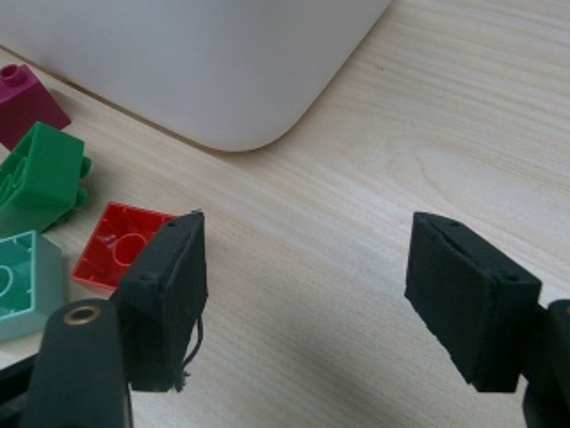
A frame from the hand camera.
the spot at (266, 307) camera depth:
14.7 centimetres.
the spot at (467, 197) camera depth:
16.7 centimetres.
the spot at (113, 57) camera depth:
14.9 centimetres.
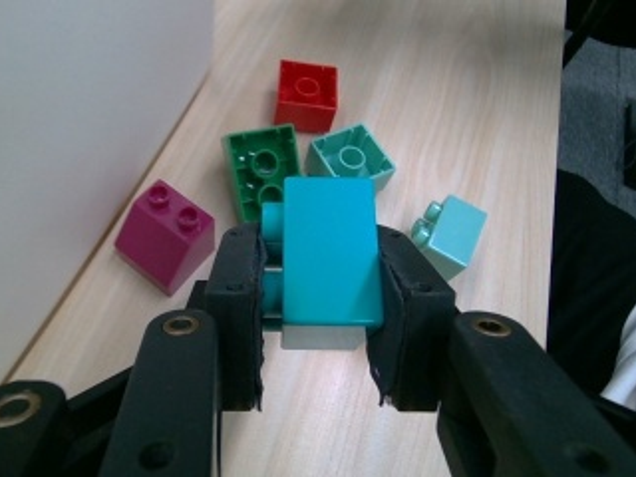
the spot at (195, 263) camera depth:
18.7 centimetres.
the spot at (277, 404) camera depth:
17.7 centimetres.
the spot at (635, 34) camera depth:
126.0 centimetres.
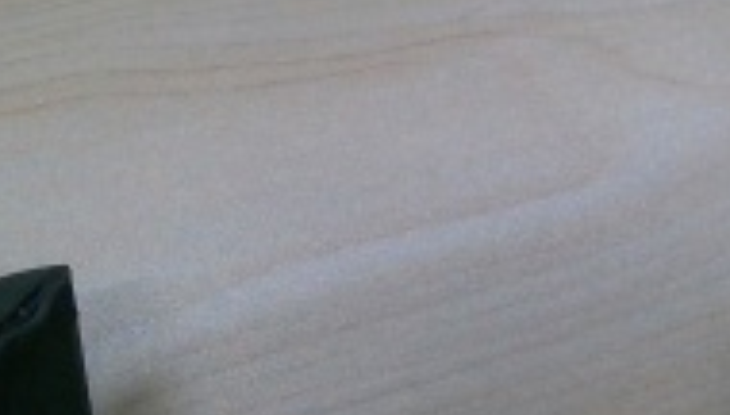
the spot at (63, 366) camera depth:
8.3 centimetres.
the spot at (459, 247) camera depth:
10.8 centimetres.
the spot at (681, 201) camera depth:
11.0 centimetres.
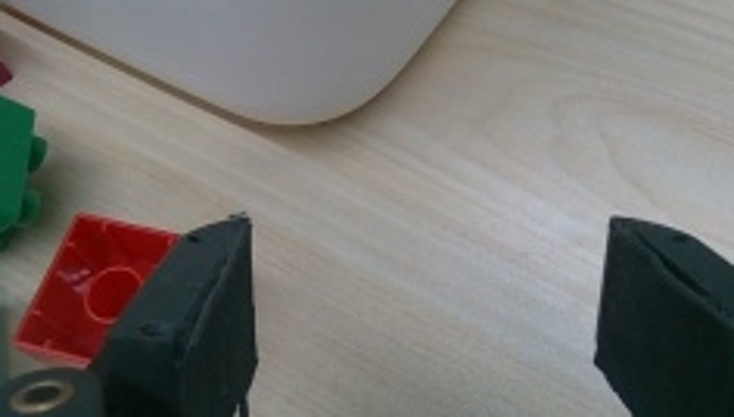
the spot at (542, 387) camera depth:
14.7 centimetres.
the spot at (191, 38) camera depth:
15.7 centimetres.
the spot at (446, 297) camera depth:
15.9 centimetres.
